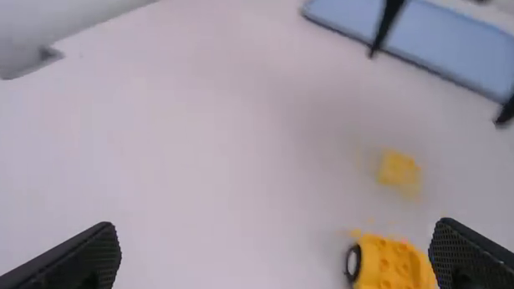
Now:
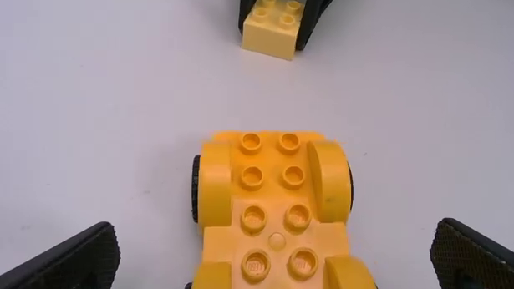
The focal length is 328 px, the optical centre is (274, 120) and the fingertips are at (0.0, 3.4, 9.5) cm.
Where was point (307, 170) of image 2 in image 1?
[410, 267]
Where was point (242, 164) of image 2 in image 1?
[379, 256]
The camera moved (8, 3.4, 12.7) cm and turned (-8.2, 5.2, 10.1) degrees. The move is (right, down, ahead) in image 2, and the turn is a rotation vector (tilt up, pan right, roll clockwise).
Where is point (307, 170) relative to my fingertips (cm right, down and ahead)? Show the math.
In image 1: (410, 267)
Lens distortion: small
Corrected for the turn = (410, 267) rotated by (8.2, -5.2, -10.1) degrees = (389, 189)
Parallax in x = 389 - 307 = 82 px
Pixels from centre = 389 - 274 = 115 px
Depth = (focal length * move right - pixels from centre * move ahead) / parallax = (328 * 8 - 115 * 12.7) / 82 = (2624 - 1460.5) / 82 = 1163.5 / 82 = 14.2 cm
Right of the camera = (x - centre x) * depth / focal length = (307 - 274) * 14.2 / 328 = 1.4 cm
Down from the camera = (y - centre y) * depth / focal length = (170 - 120) * 14.2 / 328 = 2.2 cm
From the fingertips = (right, down, depth) - fingertips = (1.4, 2.2, 14.2) - (0.0, 3.4, 9.5) = (1.4, -1.2, 4.7) cm
Is that point where the fingertips would close? no
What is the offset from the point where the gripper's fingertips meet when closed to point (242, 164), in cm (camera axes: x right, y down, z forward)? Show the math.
In image 1: (379, 256)
Lens distortion: small
Corrected for the turn = (379, 256) rotated by (8.2, -5.2, -10.1) degrees = (360, 185)
Parallax in x = 360 - 242 = 118 px
Pixels from centre = 360 - 274 = 86 px
Depth = (focal length * move right - pixels from centre * move ahead) / parallax = (328 * 8 - 86 * 12.7) / 118 = (2624 - 1092.2) / 118 = 1531.8 / 118 = 13.0 cm
Right of the camera = (x - centre x) * depth / focal length = (242 - 274) * 13.0 / 328 = -1.3 cm
Down from the camera = (y - centre y) * depth / focal length = (164 - 120) * 13.0 / 328 = 1.7 cm
From the fingertips = (right, down, depth) - fingertips = (-1.3, 1.7, 13.0) - (0.0, 3.4, 9.5) = (-1.3, -1.7, 3.5) cm
Is that point where the fingertips would close? no
